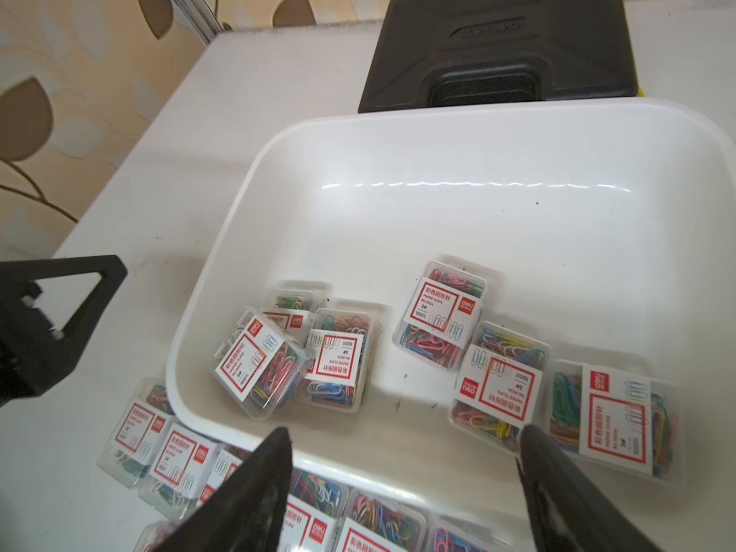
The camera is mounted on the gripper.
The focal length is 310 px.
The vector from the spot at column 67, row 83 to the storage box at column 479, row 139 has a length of 678 mm.
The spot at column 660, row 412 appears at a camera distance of 159 mm.
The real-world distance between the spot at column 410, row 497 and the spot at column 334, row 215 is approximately 246 mm.
